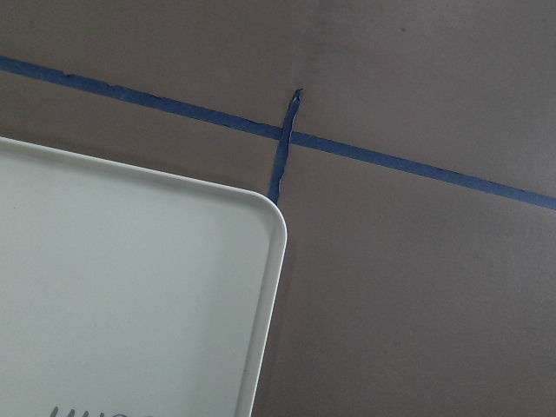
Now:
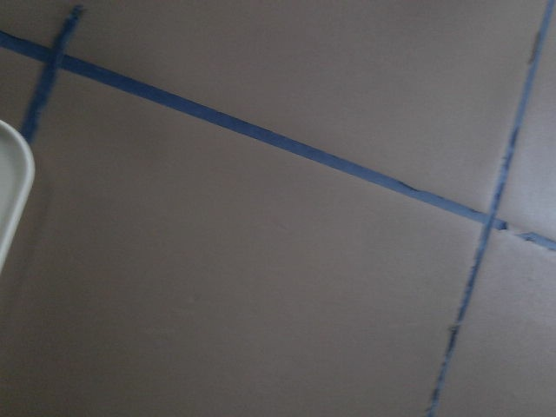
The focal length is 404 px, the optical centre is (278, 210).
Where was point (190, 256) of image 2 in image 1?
[458, 297]
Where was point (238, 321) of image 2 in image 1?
[502, 352]
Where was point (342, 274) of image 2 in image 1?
out of view
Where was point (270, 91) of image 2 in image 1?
[510, 140]
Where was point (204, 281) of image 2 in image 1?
[471, 318]
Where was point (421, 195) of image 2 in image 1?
out of view
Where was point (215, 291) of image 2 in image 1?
[480, 326]
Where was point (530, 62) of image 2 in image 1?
out of view
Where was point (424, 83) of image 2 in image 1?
out of view
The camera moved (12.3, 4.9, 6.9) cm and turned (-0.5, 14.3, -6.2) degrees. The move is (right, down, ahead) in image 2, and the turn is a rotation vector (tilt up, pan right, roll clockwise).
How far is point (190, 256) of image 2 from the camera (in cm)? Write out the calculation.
Match in image 1: (458, 297)
Lens distortion: small
Corrected for the turn = (458, 297) rotated by (0.5, -14.3, 6.2) degrees = (338, 300)
Shift in x = 338 − 190 = 148 px
Pixels from centre = 338 − 278 = 60 px
Depth = (focal length × move right − pixels from centre × move ahead) ÷ shift = (404 × 12.3 − 60 × 6.9) ÷ 148 = (4969.2 − 414) ÷ 148 = 4555.2 ÷ 148 = 30.8 cm
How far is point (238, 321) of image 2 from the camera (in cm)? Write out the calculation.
Match in image 1: (502, 352)
Lens distortion: small
Corrected for the turn = (502, 352) rotated by (0.5, -14.3, 6.2) degrees = (369, 351)
Shift in x = 369 − 238 = 131 px
Pixels from centre = 369 − 278 = 91 px
Depth = (focal length × move right − pixels from centre × move ahead) ÷ shift = (404 × 12.3 − 91 × 6.9) ÷ 131 = (4969.2 − 627.9) ÷ 131 = 4341.3 ÷ 131 = 33.1 cm
